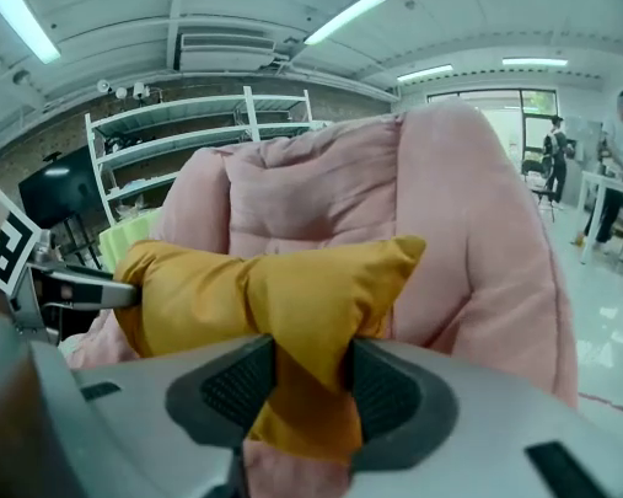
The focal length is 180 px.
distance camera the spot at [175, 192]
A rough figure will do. approximately 0.4 m
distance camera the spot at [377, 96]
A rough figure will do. approximately 3.8 m
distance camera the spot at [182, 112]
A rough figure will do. approximately 1.8 m
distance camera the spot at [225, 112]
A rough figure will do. approximately 2.2 m
